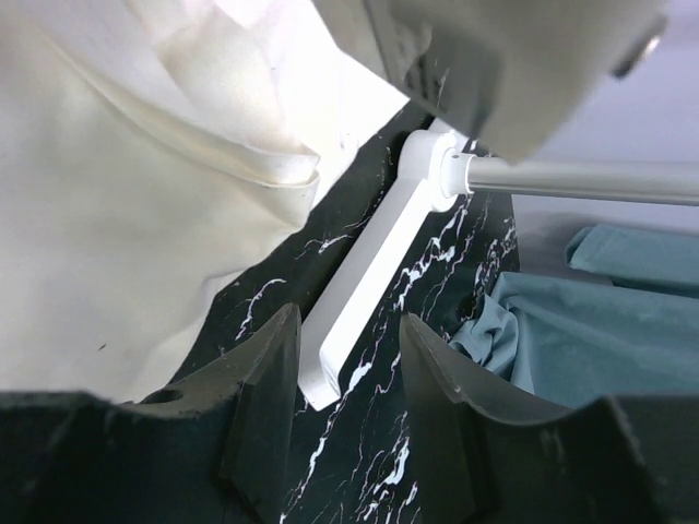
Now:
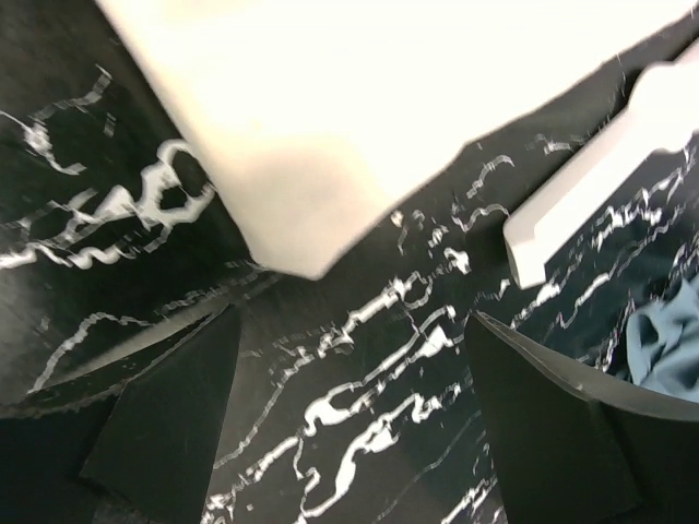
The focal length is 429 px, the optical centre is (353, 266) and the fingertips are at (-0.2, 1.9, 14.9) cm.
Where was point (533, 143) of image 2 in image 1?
[304, 251]
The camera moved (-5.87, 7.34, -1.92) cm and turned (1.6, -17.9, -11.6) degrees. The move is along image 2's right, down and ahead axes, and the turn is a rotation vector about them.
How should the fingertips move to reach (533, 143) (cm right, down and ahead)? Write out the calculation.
Match in image 1: (304, 251)
Lens distortion: small
Without the rotation = (304, 251) rotated by (-1.6, 17.9, 11.6) degrees = (441, 267)
Disparity in y = 267 - 143 = 124 px
Pixels from centre = 267 - 266 = 1 px
Depth = (focal length * move down - pixels from centre * move ahead) / disparity = (429 * 7.34 - 1 * (-1.92)) / 124 = (3148.86 - (-1.92)) / 124 = 3150.78 / 124 = 25.4 cm
Right of the camera = (x - centre x) * depth / focal length = (533 - 353) * 25.4 / 429 = 10.7 cm
Down from the camera = (y - centre y) * depth / focal length = (143 - 266) * 25.4 / 429 = -7.3 cm
From the fingertips = (right, down, depth) - fingertips = (10.7, -7.3, 25.4) - (-0.2, 1.9, 14.9) = (10.9, -9.2, 10.5) cm
Would closing now pinch that exact spot? no
